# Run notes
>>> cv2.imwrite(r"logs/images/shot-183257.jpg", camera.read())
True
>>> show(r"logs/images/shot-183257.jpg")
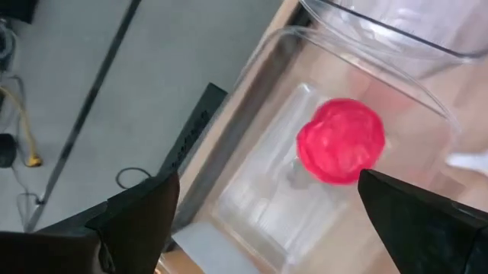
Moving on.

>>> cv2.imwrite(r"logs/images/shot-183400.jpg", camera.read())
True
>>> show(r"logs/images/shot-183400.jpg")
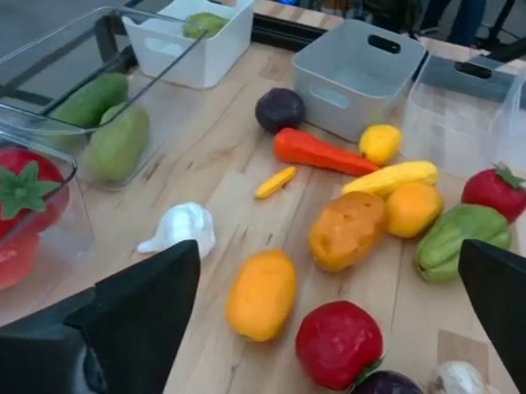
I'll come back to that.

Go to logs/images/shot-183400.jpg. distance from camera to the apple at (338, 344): 262 mm
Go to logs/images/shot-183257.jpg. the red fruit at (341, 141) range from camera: 207 mm
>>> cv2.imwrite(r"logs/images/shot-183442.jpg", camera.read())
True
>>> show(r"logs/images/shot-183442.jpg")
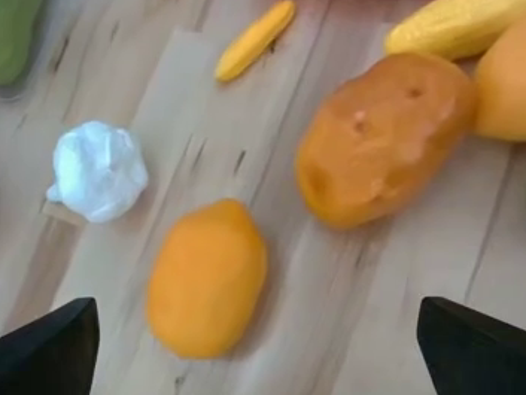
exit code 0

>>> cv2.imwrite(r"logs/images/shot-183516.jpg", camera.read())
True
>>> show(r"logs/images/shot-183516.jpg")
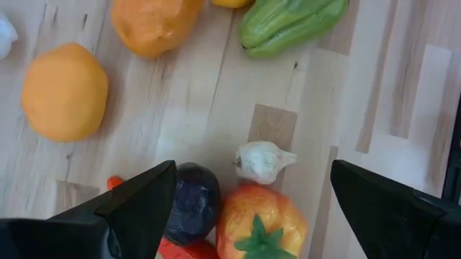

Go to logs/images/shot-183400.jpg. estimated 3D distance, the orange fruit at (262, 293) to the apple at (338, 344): 71 mm
